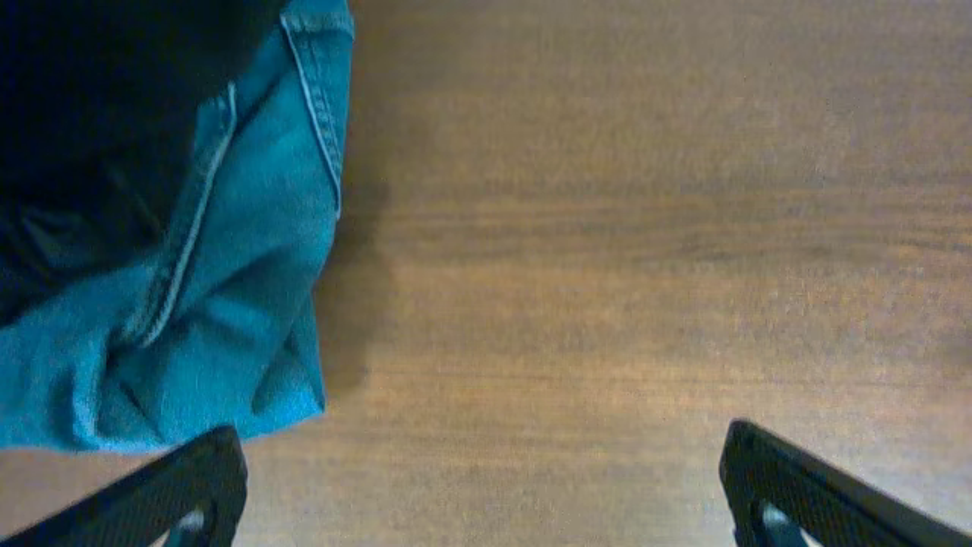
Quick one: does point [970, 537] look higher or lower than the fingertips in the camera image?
In the camera image, point [970, 537] appears lower than the fingertips.
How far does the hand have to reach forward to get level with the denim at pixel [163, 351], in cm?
I'd say 8.7cm.
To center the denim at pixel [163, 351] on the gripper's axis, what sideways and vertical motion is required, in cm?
It's 12.5cm left and 3.8cm down.
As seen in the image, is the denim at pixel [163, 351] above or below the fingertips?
In the image, the denim at pixel [163, 351] is above the fingertips.
